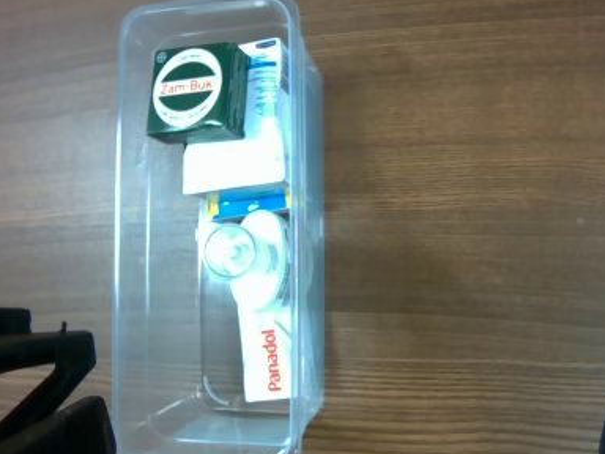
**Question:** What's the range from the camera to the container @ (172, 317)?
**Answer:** 461 mm

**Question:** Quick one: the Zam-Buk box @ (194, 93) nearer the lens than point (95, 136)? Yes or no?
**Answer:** Yes

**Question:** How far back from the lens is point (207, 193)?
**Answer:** 381 mm

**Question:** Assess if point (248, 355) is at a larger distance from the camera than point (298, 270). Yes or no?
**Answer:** Yes

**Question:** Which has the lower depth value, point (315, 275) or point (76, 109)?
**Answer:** Point (315, 275)

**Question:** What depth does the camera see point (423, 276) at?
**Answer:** 398 mm

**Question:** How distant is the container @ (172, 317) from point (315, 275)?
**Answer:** 146 mm

